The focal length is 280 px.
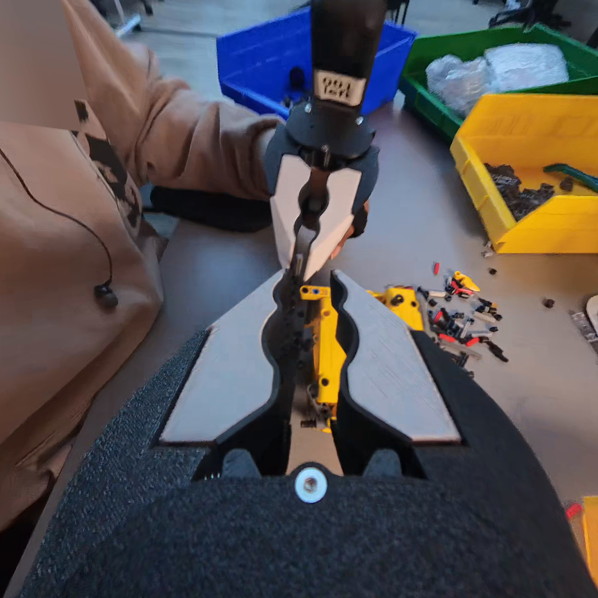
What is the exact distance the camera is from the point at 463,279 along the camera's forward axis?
1.092 feet

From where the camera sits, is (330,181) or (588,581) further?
(330,181)

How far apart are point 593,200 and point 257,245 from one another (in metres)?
0.36

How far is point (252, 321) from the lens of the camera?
0.325ft

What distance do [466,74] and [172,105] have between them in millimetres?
414

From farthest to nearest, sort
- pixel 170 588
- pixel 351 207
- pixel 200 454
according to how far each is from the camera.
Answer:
pixel 351 207 > pixel 200 454 > pixel 170 588

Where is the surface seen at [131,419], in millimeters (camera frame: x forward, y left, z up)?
(69, 39, -28)

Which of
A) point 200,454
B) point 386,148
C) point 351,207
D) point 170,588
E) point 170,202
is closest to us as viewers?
point 170,588

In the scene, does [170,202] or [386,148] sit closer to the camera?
[170,202]

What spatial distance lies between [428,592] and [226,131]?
0.38 metres

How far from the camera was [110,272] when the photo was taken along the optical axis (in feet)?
0.89

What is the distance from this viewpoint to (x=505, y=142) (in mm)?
424

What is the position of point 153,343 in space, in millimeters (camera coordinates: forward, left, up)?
(300, 148, -46)

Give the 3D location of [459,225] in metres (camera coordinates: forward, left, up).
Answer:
(0.390, -0.228, 0.103)

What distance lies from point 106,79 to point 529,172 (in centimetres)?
59.5

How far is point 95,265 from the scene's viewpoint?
0.26m

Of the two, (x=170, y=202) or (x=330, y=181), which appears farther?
(x=170, y=202)

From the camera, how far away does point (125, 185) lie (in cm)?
33.3

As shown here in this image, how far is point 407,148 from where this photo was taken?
48.7cm

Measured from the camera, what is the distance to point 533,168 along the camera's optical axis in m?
0.46

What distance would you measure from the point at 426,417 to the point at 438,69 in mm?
584

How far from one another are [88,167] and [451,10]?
4524 mm

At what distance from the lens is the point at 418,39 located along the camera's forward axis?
48.5 centimetres
